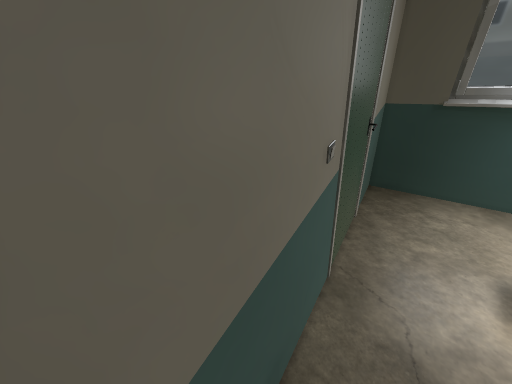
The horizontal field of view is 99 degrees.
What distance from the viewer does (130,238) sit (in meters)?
0.309

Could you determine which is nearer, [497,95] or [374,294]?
[374,294]

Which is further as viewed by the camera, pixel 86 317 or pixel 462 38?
pixel 462 38

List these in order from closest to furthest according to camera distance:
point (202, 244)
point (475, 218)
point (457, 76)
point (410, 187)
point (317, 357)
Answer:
point (202, 244)
point (317, 357)
point (457, 76)
point (475, 218)
point (410, 187)

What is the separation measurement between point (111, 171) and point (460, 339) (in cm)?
202.7

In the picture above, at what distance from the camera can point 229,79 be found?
0.393 meters

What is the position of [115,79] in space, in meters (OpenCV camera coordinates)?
(-0.159, -0.127, 0.249)

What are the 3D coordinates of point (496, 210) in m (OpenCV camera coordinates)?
(2.419, 0.186, 2.208)

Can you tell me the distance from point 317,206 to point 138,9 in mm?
964

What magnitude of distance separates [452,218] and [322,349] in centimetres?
187.9

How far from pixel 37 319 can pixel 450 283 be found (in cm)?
227.2

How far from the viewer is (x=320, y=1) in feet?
1.984

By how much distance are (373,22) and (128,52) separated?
1.358 meters

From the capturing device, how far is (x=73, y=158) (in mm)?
234

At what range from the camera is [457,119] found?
2023mm

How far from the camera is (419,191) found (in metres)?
2.520

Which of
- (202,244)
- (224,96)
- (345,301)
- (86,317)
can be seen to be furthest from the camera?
(345,301)

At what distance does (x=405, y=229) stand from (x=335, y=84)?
1879 millimetres

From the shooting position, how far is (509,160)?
1.968 metres

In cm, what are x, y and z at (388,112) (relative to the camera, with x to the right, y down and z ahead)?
(138.6, -83.2, 229.6)

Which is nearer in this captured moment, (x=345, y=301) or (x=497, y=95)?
(x=345, y=301)

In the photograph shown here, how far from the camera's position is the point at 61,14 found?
0.202 metres

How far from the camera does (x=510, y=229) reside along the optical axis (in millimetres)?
1997
